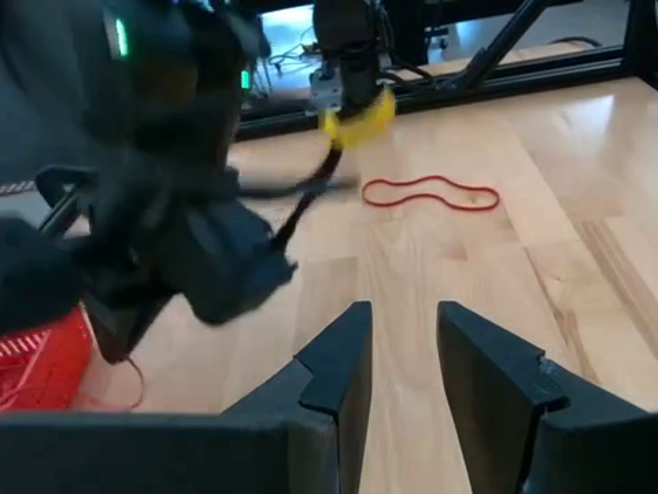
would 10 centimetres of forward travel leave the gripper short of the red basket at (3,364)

yes

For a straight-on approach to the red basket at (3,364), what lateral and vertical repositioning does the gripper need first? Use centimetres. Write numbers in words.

left by thirty-one centimetres, down by fifteen centimetres

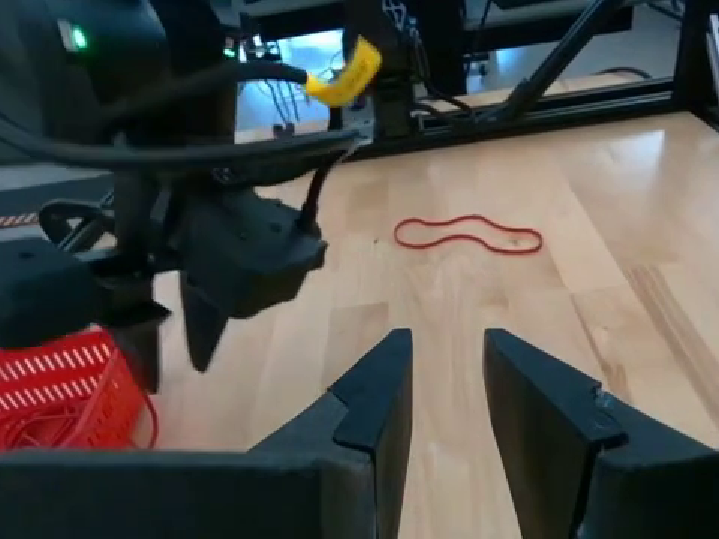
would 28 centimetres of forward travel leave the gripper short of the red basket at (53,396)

no

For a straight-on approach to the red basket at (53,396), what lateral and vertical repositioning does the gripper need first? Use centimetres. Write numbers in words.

left by twenty-seven centimetres, down by fifteen centimetres

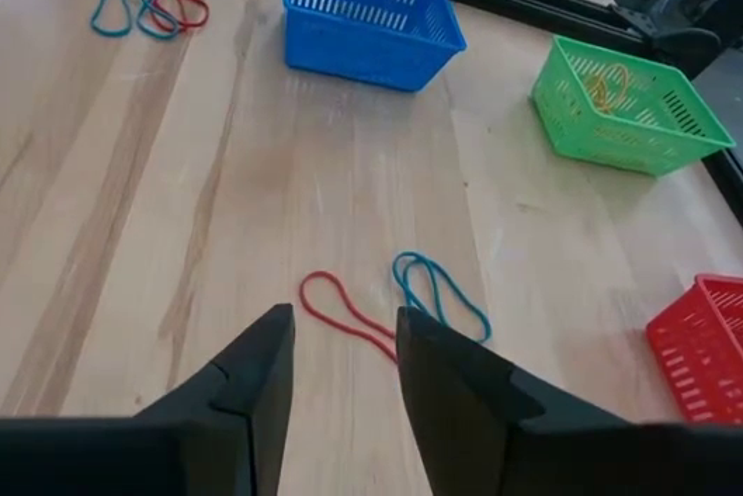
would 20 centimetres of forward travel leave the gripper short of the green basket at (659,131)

yes

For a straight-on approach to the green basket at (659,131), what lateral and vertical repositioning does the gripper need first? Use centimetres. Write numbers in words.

right by twenty-nine centimetres, up by one centimetre

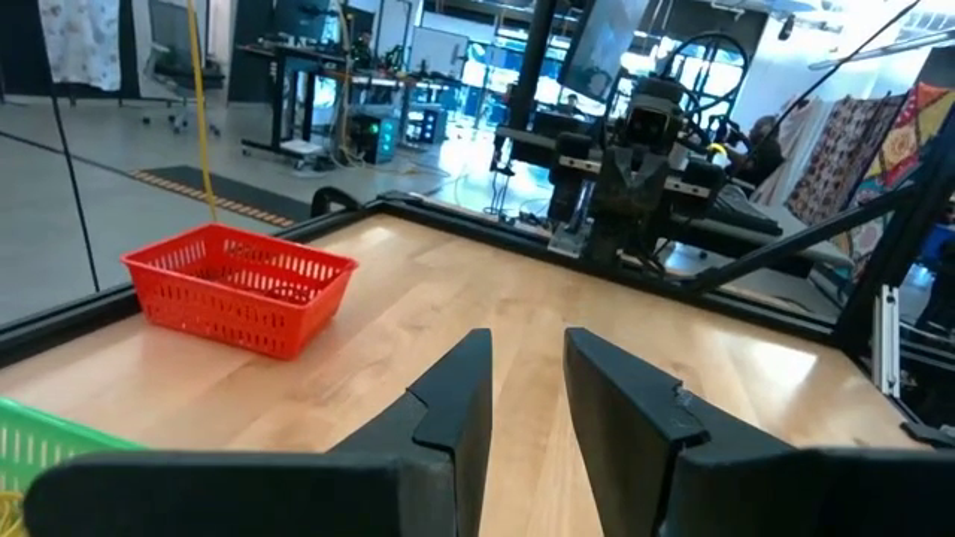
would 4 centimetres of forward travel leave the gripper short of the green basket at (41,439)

yes

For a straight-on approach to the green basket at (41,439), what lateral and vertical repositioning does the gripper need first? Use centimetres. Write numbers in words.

left by twenty centimetres, down by eight centimetres

